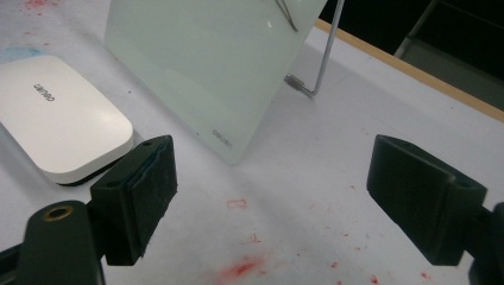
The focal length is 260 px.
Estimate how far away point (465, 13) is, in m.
1.163
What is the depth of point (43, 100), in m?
0.187
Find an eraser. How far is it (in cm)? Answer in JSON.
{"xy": [56, 125], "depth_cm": 17.6}
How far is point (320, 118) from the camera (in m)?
0.272
